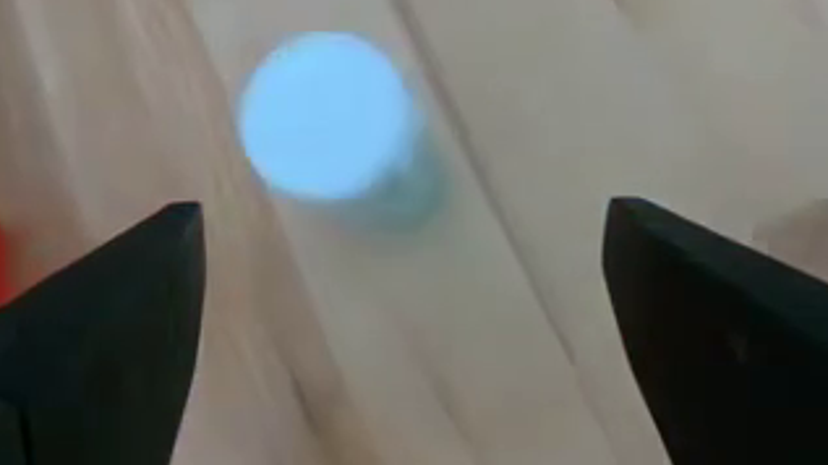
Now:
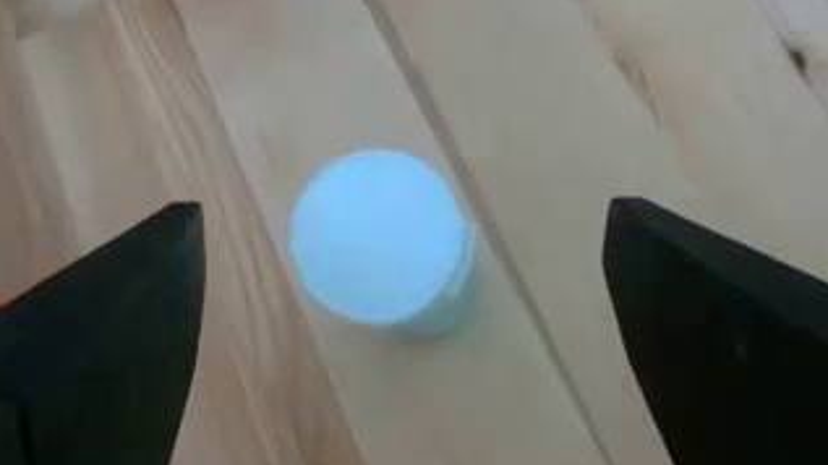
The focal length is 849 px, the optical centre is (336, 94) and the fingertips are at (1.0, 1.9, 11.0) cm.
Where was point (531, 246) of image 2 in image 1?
[492, 140]
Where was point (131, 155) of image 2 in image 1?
[110, 65]
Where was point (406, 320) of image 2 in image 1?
[370, 213]
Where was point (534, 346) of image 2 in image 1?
[495, 236]
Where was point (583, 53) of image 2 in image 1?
out of view
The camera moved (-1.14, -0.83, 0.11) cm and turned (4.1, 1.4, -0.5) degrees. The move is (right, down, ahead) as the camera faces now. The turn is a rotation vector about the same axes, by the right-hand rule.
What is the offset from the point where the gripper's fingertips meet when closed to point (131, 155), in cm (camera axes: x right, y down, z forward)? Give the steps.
Same point in image 1: (110, 65)
Lens distortion: small
With the camera's turn undone = (110, 65) rotated by (-4.1, -1.4, 0.5) degrees = (88, 124)
Disparity in x = 88 - 131 = -43 px
Pixels from centre = 88 - 336 = -248 px
Depth = (focal length * move right - pixels from centre * move ahead) / disparity = (849 * (-1.14) - (-248) * 0.11) / (-43) = (-967.86 - (-27.28)) / (-43) = -940.58 / (-43) = 21.9 cm
Right of the camera = (x - centre x) * depth / focal length = (131 - 336) * 21.9 / 849 = -5.3 cm
Down from the camera = (y - centre y) * depth / focal length = (155 - 94) * 21.9 / 849 = 1.6 cm
From the fingertips = (right, down, depth) - fingertips = (-5.3, 1.6, 21.9) - (1.0, 1.9, 11.0) = (-6.3, -0.3, 10.9) cm
If I closed now, would that point be between the fingertips? no
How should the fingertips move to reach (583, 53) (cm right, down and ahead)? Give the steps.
Same point in image 1: out of view, so can't triangulate
Estimated depth ≈ 19.4 cm
Right of the camera = (x - centre x) * depth / focal length = (583 - 336) * 19.4 / 849 = 5.6 cm
Down from the camera = (y - centre y) * depth / focal length = (53 - 94) * 19.4 / 849 = -0.9 cm
From the fingertips = (right, down, depth) - fingertips = (5.6, -0.9, 19.4) - (1.0, 1.9, 11.0) = (4.6, -2.8, 8.4) cm
If I closed now, would that point be between the fingertips? no
